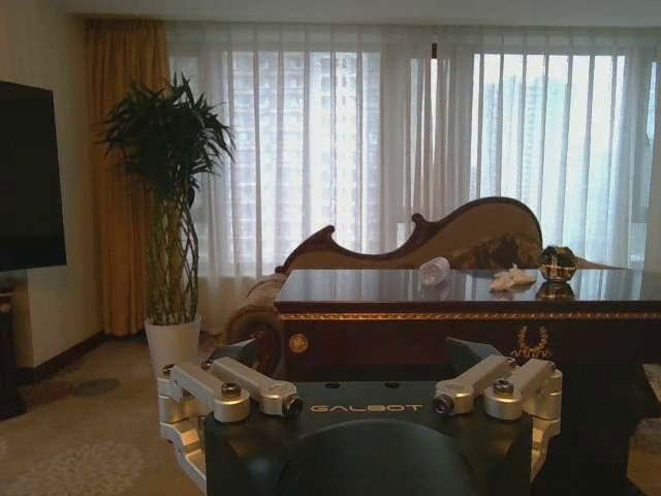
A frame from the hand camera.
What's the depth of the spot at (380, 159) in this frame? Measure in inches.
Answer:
121.6 in from the camera.
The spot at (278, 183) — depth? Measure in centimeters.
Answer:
308.1 cm.
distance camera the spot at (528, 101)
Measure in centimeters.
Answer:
Depth: 308.7 cm.
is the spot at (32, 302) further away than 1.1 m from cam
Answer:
yes
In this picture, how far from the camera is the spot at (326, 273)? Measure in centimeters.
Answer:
Close to 126.2 cm.
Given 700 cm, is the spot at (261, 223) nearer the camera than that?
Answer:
yes
